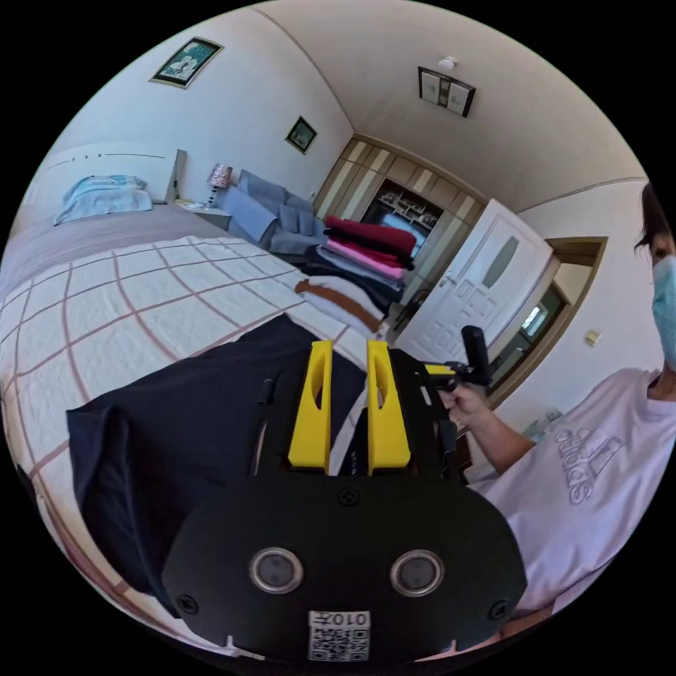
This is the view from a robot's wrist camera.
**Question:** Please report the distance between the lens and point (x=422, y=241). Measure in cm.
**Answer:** 330.1 cm

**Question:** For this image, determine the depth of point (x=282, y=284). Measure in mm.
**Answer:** 750 mm

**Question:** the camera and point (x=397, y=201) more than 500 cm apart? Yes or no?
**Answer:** no

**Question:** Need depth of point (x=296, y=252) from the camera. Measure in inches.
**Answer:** 92.4 in

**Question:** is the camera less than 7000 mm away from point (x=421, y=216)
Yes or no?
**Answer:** yes

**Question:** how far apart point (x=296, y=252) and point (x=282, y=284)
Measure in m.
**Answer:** 1.889 m

